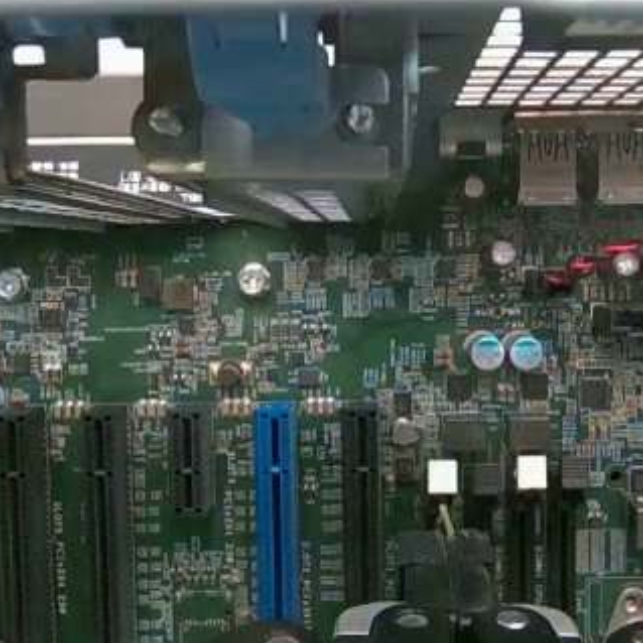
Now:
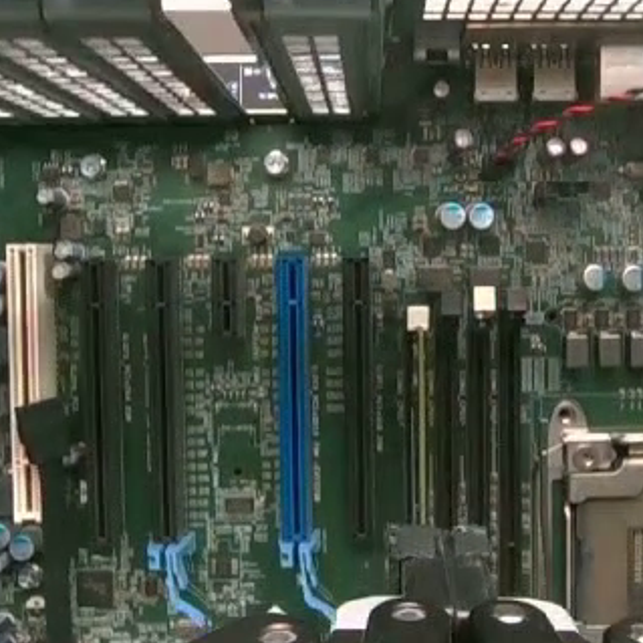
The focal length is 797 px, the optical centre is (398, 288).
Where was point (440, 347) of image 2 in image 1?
[469, 519]
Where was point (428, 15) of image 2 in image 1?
[462, 101]
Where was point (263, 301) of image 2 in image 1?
[237, 459]
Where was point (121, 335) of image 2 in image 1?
[52, 504]
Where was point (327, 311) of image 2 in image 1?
[322, 472]
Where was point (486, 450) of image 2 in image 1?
out of view
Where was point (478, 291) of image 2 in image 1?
[524, 461]
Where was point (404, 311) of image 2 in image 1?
[423, 470]
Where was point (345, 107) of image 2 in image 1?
[344, 217]
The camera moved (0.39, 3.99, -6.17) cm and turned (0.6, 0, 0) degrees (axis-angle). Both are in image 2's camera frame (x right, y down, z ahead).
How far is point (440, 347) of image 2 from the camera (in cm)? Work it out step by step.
Match in image 1: (469, 519)
Lens distortion: small
With the camera's turn undone = (469, 519) rotated by (-0.6, 0, 0) degrees = (469, 528)
Disparity in y = 528 − 347 = 181 px
Pixels from centre = 528 − 288 = 240 px
Depth = (focal length × move down − pixels from centre × move ahead) ÷ disparity = (797 × 3.99 − 240 × (-6.17)) ÷ 181 = (3180.03 − (-1480.8)) ÷ 181 = 4660.83 ÷ 181 = 25.8 cm
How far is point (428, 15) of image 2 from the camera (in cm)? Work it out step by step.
Match in image 1: (462, 101)
Lens distortion: small
With the camera's turn undone = (462, 101) rotated by (-0.6, 0, 0) degrees = (462, 110)
Disparity in y = 110 − 15 = 95 px
Pixels from centre = 110 − 288 = -178 px
Depth = (focal length × move down − pixels from centre × move ahead) ÷ disparity = (797 × 3.99 − (-178) × (-6.17)) ÷ 95 = (3180.03 − 1098.26) ÷ 95 = 2081.77 ÷ 95 = 21.9 cm
